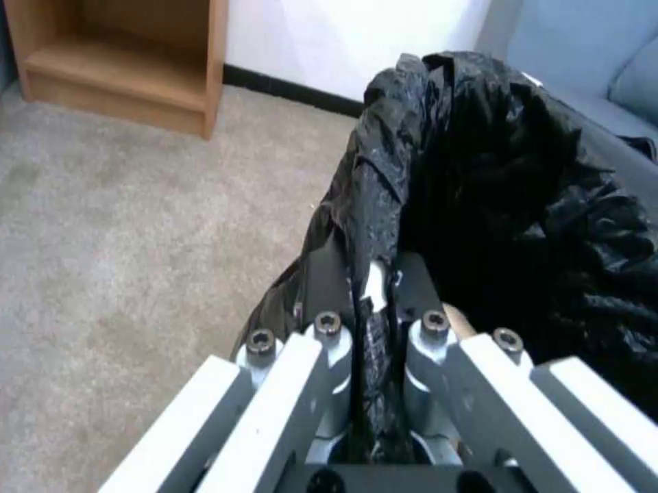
Compute the depth difference, the point at column 52, row 392 minus the black plastic liner at column 494, row 185. Report lengths in meters. Format: JSON
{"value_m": 0.204}

Distance of the point at column 114, row 59 from the lens? Report lengths in meters. Format: JSON
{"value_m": 0.839}

Distance of the point at column 628, row 104 from the lens? Report lengths in meters. Format: JSON
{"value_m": 1.019}

Can you tell how far the point at column 119, row 376 is from the camera? Report lengths in meters. Format: JSON
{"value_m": 0.429}

Report the depth value at the point at column 22, row 198. Report lengths in meters. Format: JSON
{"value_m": 0.567}

I'm trying to figure out if the point at column 107, row 435 or the point at column 64, row 107 is closer to the camera. Which? Format: JSON
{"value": "point at column 107, row 435"}

